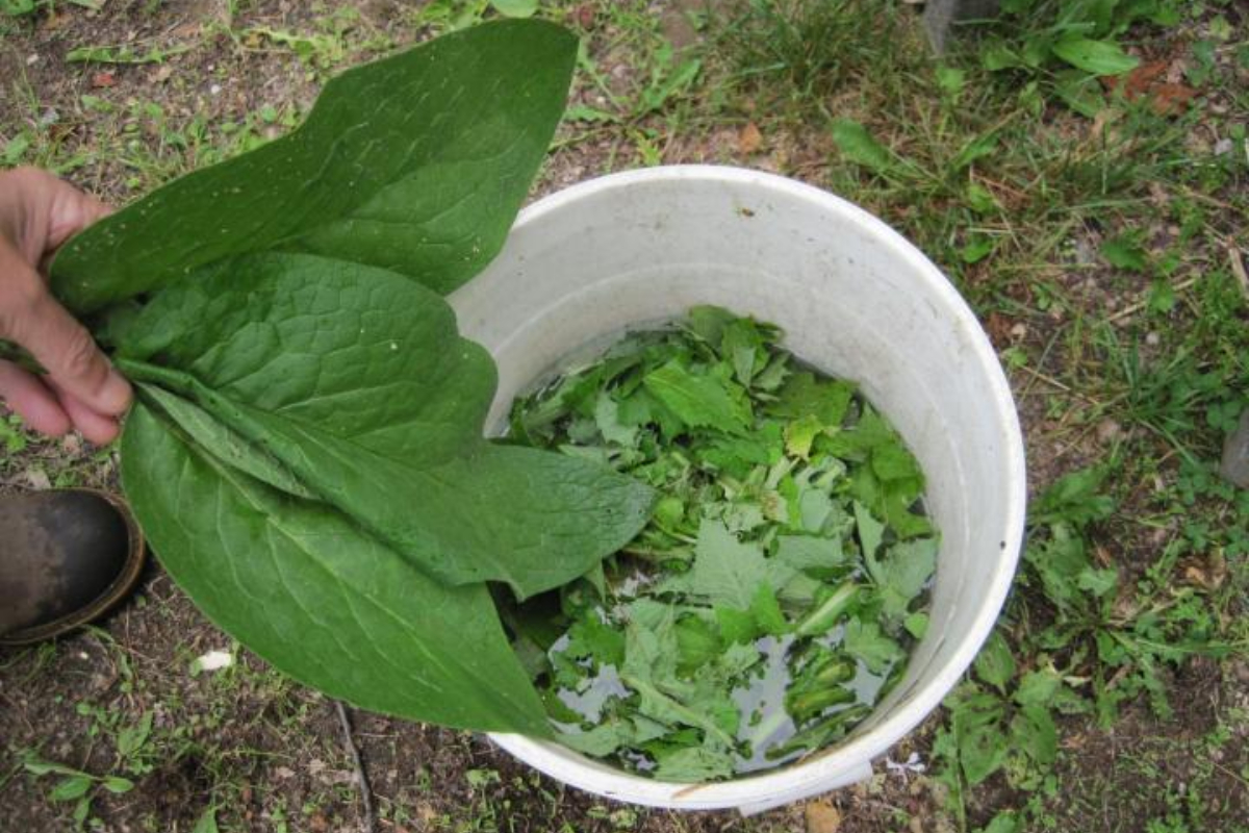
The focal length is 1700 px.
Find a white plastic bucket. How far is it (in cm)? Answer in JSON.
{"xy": [831, 331], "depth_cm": 90.1}
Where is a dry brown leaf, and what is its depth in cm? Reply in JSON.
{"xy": [1154, 87], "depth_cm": 102.0}
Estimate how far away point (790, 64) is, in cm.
103.2
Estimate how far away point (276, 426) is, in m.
0.742
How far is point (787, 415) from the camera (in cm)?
91.6
